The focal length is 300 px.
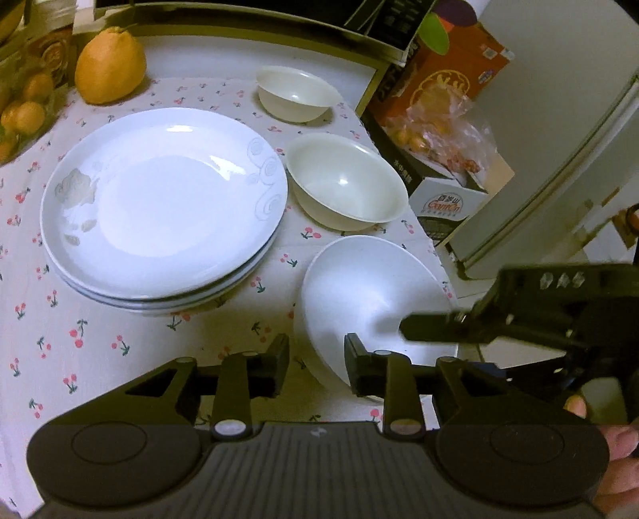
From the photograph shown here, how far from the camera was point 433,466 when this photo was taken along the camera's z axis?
0.148ft

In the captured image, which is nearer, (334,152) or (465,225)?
(334,152)

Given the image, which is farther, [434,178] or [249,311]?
[434,178]

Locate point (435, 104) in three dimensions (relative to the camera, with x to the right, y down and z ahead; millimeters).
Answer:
(248, -351, 515)

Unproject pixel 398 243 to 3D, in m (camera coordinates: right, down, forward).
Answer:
(0.074, -0.026, 0.261)

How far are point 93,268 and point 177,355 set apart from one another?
0.070 meters

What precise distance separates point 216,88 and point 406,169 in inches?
14.94

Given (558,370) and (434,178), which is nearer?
(558,370)

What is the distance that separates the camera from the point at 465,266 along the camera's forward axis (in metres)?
0.726

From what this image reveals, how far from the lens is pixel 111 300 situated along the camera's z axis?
12.1 cm

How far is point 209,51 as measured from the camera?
0.982 feet

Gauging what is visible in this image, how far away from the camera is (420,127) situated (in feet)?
1.722

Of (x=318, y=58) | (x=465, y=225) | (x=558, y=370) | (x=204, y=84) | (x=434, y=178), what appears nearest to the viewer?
(x=558, y=370)

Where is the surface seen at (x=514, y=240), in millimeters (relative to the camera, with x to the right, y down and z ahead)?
(469, -76, 590)

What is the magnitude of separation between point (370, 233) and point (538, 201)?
0.527m

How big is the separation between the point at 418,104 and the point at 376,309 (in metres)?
0.539

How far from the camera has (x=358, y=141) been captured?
34.0 cm

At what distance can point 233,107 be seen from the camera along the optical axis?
11.79 inches

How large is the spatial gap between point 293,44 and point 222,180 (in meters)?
0.281

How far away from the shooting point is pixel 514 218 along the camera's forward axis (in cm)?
57.7

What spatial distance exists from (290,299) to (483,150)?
535 mm

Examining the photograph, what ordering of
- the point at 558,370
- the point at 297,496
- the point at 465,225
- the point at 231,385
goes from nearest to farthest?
the point at 297,496 → the point at 231,385 → the point at 558,370 → the point at 465,225

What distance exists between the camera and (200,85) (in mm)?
306
